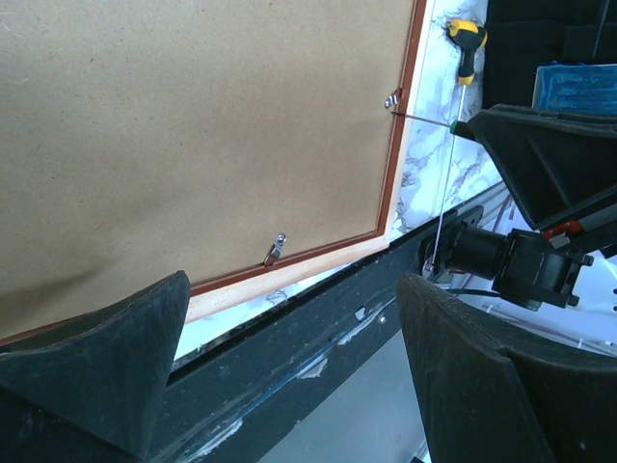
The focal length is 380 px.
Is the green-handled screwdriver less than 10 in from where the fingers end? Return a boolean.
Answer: true
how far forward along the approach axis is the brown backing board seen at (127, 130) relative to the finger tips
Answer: Looks like 1.8 in.
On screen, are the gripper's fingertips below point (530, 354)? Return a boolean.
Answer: False.
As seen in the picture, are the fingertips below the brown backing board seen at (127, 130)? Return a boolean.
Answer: True.
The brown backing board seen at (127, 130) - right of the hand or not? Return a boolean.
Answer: false
